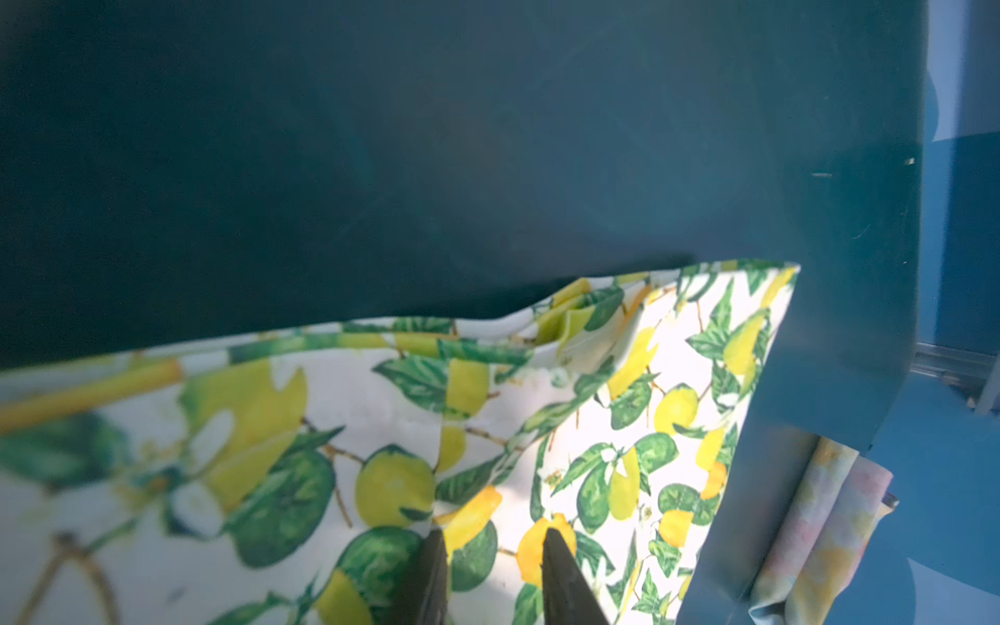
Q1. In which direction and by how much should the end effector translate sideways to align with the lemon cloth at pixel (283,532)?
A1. 0.039m left.

